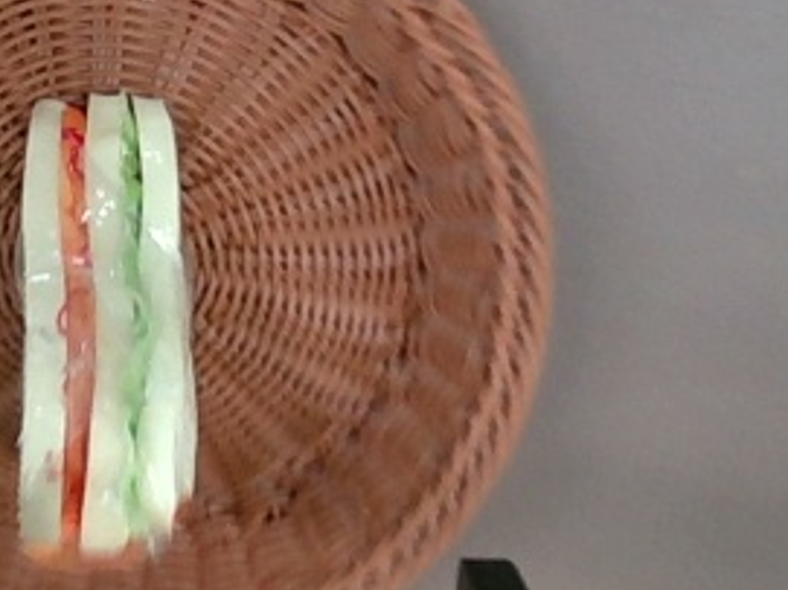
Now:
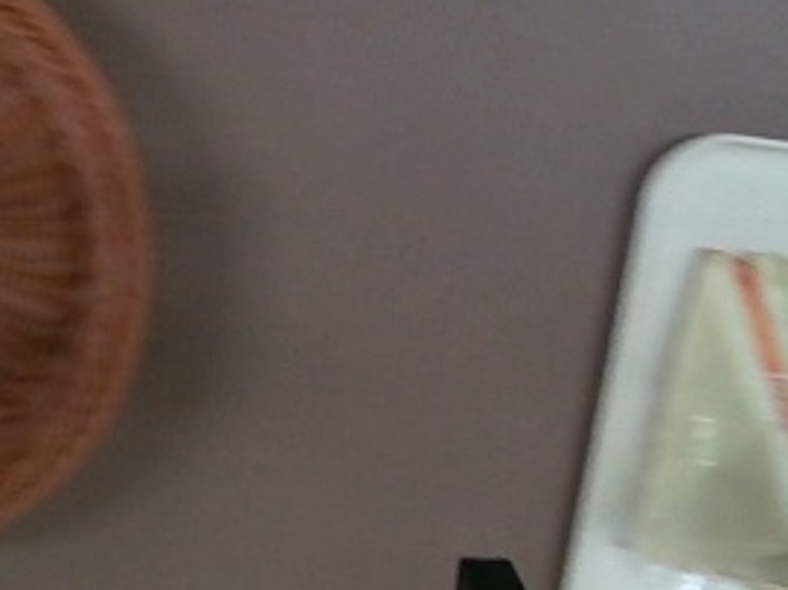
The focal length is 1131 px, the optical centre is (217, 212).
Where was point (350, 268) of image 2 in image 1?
[737, 389]
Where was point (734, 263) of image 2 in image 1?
out of view
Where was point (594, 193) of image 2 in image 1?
out of view
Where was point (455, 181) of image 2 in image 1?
out of view
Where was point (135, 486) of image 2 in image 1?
out of view
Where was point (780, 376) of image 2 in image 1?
out of view
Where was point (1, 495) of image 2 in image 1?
out of view
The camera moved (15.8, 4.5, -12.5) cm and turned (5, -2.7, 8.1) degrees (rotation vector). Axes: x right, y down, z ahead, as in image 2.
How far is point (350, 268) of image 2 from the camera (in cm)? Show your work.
Match in image 1: (737, 389)
Lens distortion: small
With the camera's turn undone = (737, 389) rotated by (-5, 2.7, -8.1) degrees = (839, 414)
Parallax in x = 839 - 350 = 489 px
Pixels from centre = 839 - 217 = 622 px
Depth = (focal length * move right - pixels from centre * move ahead) / parallax = (1131 * 15.8 - 622 * (-12.5)) / 489 = (17869.8 - (-7775)) / 489 = 25644.8 / 489 = 52.4 cm
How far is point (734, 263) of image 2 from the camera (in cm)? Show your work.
Match in image 1: out of view, so can't triangulate
Depth by eye ≈ 49.5 cm
